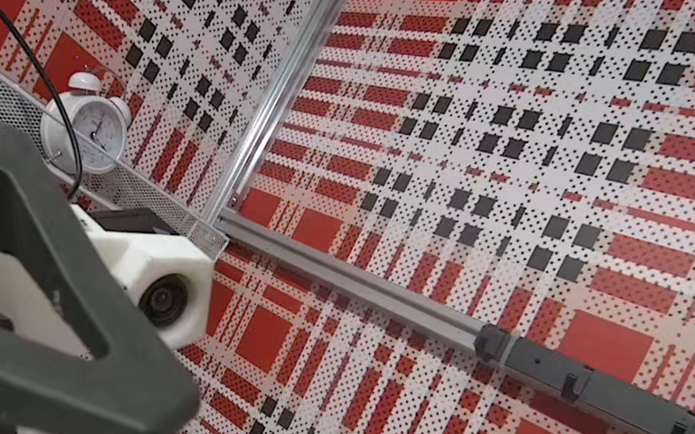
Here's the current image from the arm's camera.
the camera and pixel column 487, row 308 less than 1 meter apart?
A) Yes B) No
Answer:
A
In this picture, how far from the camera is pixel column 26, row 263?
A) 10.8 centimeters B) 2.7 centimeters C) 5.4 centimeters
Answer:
A
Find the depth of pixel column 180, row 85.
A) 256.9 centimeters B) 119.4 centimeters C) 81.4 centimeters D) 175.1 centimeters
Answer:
C
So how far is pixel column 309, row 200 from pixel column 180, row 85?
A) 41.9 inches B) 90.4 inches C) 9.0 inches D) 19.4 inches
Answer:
C
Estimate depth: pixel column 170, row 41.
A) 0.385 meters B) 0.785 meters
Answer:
B
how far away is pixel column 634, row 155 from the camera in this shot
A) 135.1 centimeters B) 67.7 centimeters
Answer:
B
